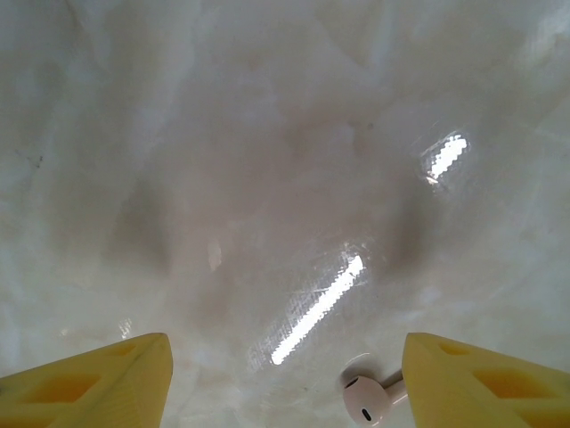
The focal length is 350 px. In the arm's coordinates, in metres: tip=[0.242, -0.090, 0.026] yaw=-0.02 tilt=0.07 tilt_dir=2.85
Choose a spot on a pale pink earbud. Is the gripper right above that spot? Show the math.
Pale pink earbud: pixel (367, 400)
Where the gripper would land: (291, 302)
Gap right in the image: about 0.028 m
Gap up in the image: about -0.041 m
Image right, in the arm's axes = (cos(yaw), sin(yaw)) = (cos(-0.02), sin(-0.02)) = (1.000, -0.020)
Image up, in the arm's axes = (-sin(yaw), cos(yaw)) = (0.020, 1.000)
Move = gap right * image right + gap up * image up = 0.028 * (1.000, -0.020) + (-0.041) * (0.020, 1.000) = (0.027, -0.042) m
Goal = tip + move = (0.242, -0.090) + (0.027, -0.042) = (0.269, -0.132) m
Length of the move = sqrt(0.027^2 + (-0.042)^2) = 0.050 m
Lined up (within 0.02 m)? 0.050 >= 0.02, so no
